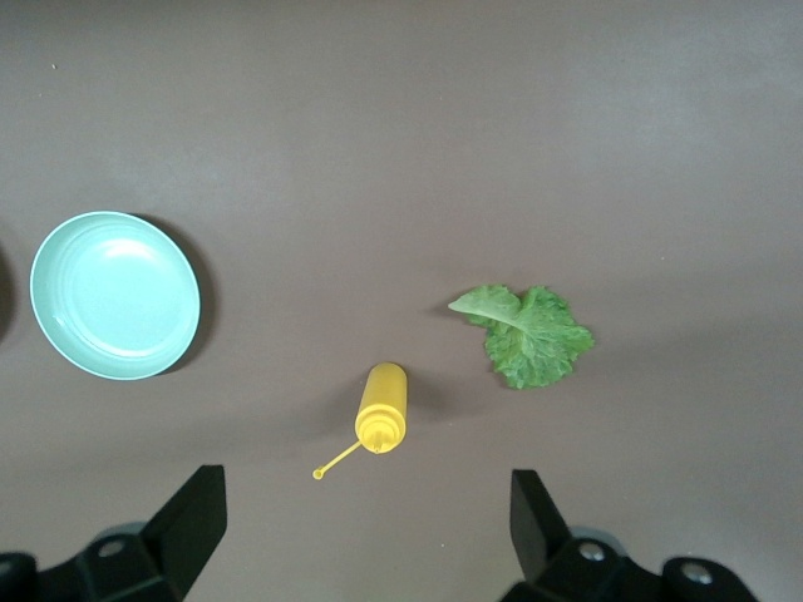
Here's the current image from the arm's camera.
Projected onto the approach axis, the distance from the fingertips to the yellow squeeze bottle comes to 26.8 centimeters.
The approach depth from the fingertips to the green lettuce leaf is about 38.9 centimeters.
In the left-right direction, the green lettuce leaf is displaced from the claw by 16.2 centimeters right.
